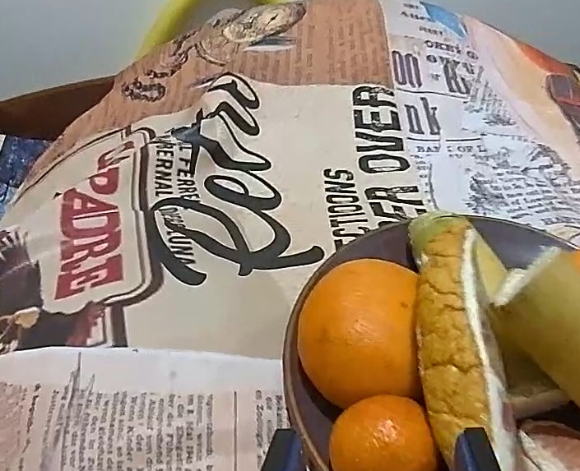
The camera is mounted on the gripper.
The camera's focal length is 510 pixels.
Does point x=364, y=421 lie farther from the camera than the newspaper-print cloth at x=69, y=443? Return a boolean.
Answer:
False
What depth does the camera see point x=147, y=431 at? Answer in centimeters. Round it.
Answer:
18 cm
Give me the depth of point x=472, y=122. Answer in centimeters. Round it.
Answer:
46 cm
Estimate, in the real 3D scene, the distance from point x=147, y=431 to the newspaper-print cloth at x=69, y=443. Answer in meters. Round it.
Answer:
0.03 m
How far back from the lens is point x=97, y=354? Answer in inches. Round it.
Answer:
8 in
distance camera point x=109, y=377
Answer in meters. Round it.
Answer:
0.20 m
